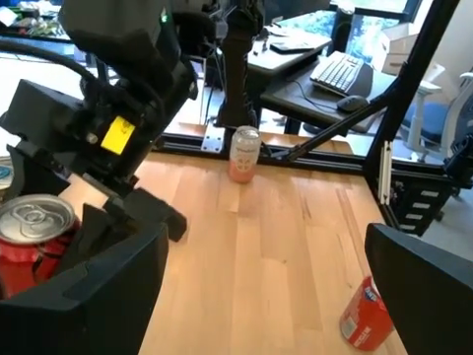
fingertip-to-red cola can seen at <35, 226> lateral offset (inches; use signs: + is right)	-6.4
forward distance from the gripper tips along the gripper's pointing direction to the red cola can seen at <35, 226> (inches)	4.7
